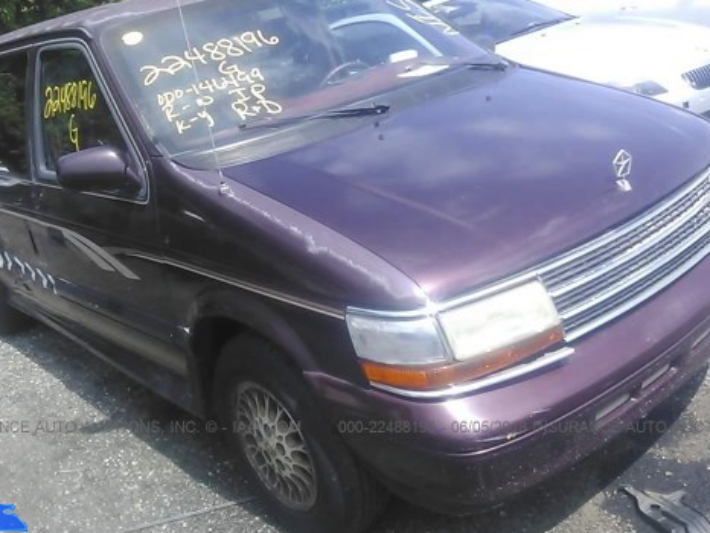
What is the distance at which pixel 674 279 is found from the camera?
306 centimetres

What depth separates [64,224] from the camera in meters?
3.99

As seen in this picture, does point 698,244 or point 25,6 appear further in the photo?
point 25,6

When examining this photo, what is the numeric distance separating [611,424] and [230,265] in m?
1.36

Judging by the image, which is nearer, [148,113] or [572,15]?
[148,113]

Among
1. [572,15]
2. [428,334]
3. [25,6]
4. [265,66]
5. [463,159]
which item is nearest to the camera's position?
[428,334]

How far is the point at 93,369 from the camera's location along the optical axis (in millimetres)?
5070

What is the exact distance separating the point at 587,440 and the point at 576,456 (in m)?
0.06

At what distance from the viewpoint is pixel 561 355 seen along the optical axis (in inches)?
105

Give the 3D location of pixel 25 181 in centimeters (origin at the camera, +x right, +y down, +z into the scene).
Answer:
(-166, -43, 432)

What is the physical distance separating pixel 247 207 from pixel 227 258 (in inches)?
7.7

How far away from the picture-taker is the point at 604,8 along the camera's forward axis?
9.46 metres

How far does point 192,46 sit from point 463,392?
199cm

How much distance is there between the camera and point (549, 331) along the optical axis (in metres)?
2.66

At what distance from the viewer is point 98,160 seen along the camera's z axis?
3.34m

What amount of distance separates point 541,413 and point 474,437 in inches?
8.6

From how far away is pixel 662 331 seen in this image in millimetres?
2891

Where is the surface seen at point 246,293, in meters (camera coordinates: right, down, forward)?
(-0.37, 0.09, 2.97)

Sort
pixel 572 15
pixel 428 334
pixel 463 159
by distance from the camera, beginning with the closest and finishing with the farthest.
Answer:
pixel 428 334 < pixel 463 159 < pixel 572 15

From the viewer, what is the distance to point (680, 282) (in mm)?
3083

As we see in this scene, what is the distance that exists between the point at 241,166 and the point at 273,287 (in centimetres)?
58

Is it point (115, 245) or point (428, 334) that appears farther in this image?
point (115, 245)

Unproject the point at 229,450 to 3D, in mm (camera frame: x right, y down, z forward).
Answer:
(-540, 787, 3726)
